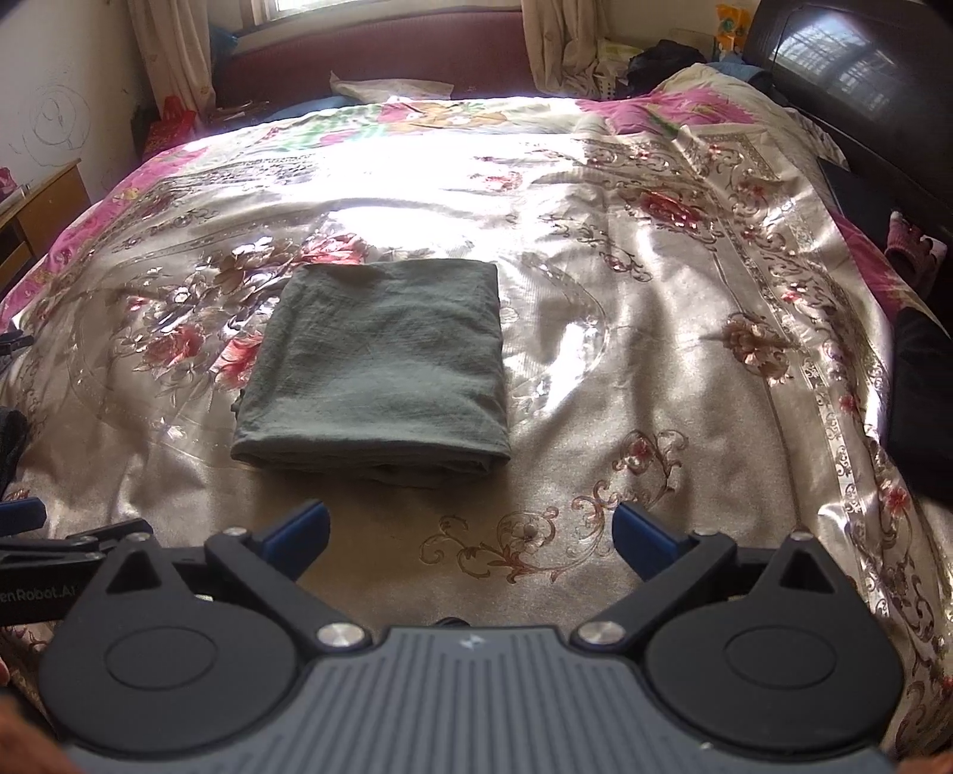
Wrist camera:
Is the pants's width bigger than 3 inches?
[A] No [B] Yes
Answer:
B
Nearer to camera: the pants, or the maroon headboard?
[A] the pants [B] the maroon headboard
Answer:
A
